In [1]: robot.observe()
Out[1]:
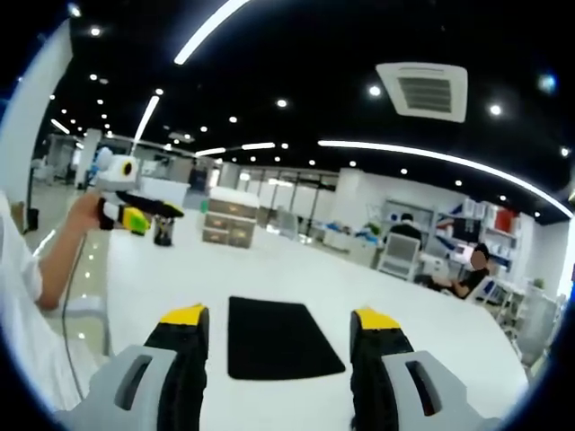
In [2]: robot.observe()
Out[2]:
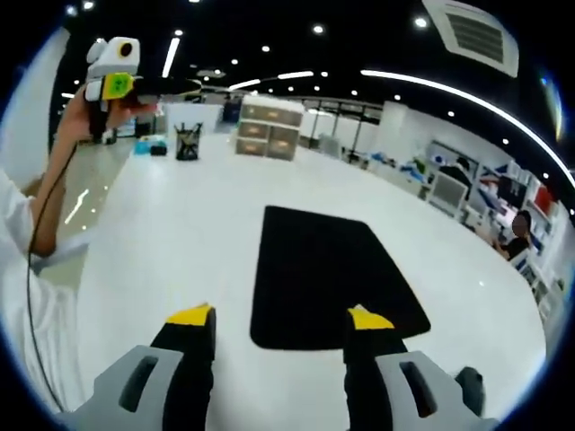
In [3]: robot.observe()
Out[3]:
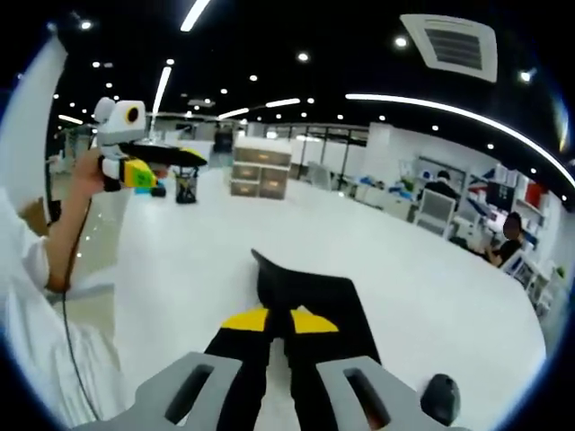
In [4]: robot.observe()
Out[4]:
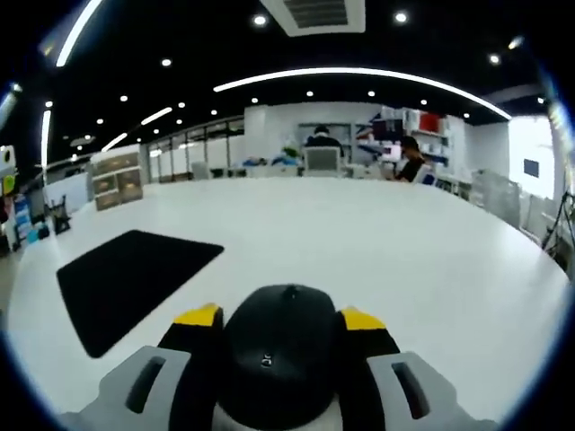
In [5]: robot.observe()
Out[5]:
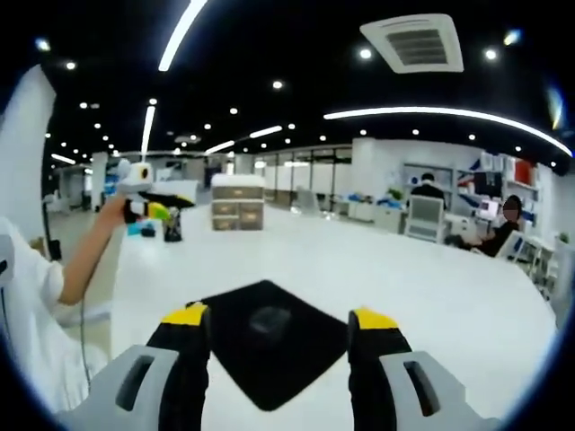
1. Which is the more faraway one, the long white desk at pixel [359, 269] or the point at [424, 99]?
the point at [424, 99]
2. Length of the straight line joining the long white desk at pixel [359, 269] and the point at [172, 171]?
7.49 m
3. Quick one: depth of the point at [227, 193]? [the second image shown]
0.36 m
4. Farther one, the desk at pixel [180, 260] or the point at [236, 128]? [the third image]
the point at [236, 128]
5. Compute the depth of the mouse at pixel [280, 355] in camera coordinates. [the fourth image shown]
0.07 m
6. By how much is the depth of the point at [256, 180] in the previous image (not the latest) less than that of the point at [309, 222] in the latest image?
0.19 m
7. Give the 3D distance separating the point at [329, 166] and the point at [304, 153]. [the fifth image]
0.92 m
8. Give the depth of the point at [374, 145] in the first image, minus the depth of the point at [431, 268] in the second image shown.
2.95 m
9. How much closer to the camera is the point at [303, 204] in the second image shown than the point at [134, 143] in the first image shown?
4.44 m
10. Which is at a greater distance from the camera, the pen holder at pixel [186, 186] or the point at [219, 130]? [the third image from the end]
the point at [219, 130]
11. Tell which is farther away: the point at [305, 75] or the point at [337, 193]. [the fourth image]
the point at [305, 75]
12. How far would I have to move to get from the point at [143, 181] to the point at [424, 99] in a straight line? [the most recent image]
4.03 m
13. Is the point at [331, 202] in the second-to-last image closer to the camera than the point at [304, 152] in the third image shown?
yep
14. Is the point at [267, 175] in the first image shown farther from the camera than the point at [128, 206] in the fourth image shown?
yep
